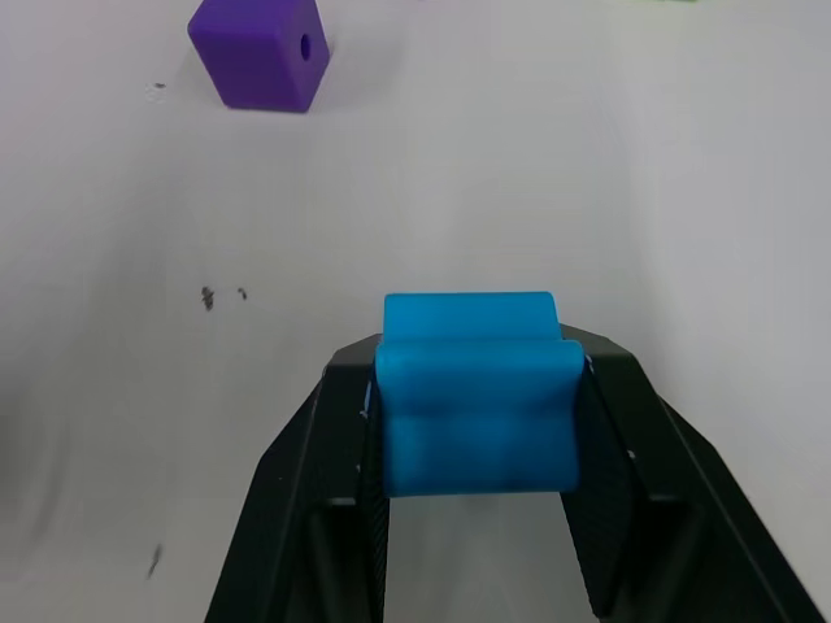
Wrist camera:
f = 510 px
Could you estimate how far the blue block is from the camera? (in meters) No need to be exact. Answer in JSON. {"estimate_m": 0.07}
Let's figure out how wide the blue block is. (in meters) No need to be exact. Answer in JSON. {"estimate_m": 0.03}
